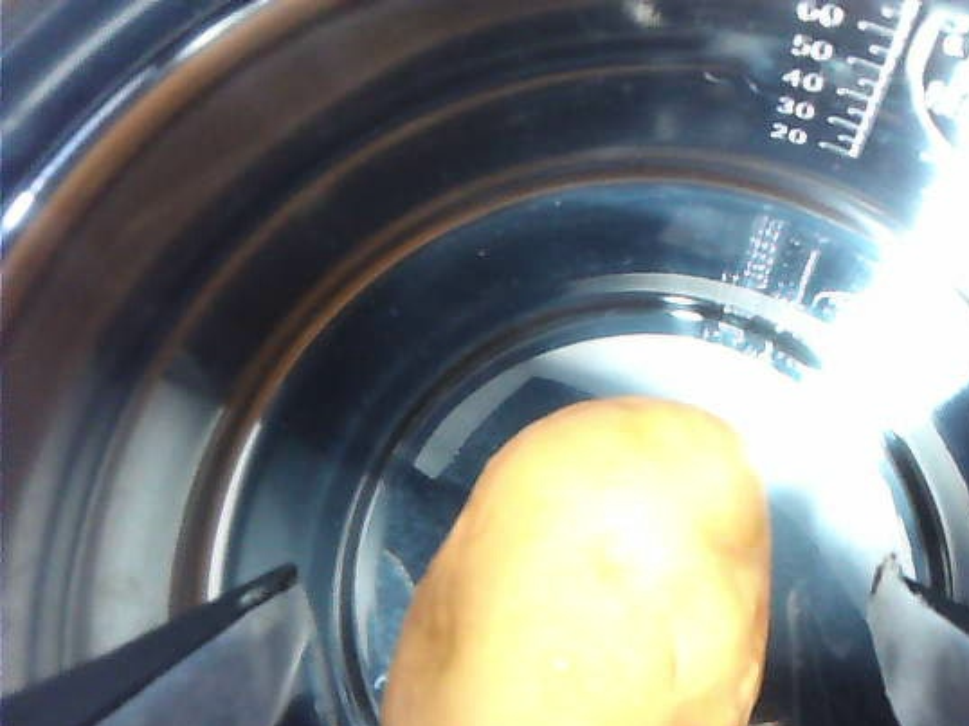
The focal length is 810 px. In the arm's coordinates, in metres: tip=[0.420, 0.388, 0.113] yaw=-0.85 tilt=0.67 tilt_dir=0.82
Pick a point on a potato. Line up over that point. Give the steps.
Potato: pixel (586, 622)
Spot straight below the gripper: (590, 586)
Error right in the picture ≈ 0.000 m
Error up in the picture ≈ -0.007 m
Picture right, in the arm's axes = (cos(yaw), sin(yaw)) = (cos(-0.85), sin(-0.85)) = (0.660, -0.751)
Picture up, in the arm's axes = (-sin(yaw), cos(yaw)) = (0.751, 0.660)
Move = error right · picture right + error up · picture up = 0.000 · (0.660, -0.751) + (-0.007) · (0.751, 0.660) = (-0.005, -0.005) m
New position = tip + move = (0.420, 0.388) + (-0.005, -0.005) = (0.415, 0.383) m
Length of the move = √((-0.005)² + (-0.005)²) = 0.007 m
Lined up before moving (within 0.02 m)? 0.007 < 0.02, so yes
